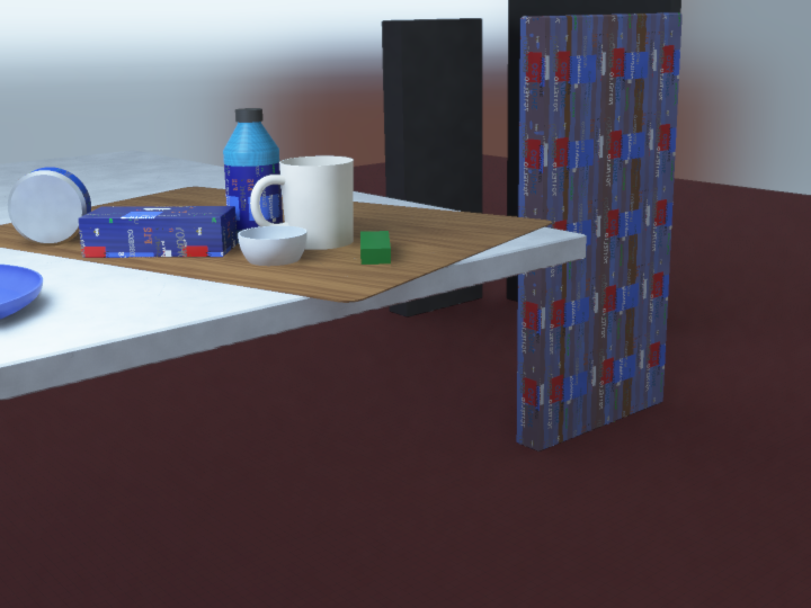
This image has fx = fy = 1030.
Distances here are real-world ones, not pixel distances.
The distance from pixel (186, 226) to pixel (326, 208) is 15 cm.
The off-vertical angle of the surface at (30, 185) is 0 degrees.
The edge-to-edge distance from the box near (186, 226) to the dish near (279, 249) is 2 cm.
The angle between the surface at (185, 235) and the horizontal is 90 degrees.
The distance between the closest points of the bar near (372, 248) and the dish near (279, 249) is 6 cm.
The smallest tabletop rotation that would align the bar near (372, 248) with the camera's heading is 2 degrees.
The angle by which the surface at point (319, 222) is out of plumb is 2 degrees.
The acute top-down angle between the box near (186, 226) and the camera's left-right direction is 5 degrees.
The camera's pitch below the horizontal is 16 degrees.
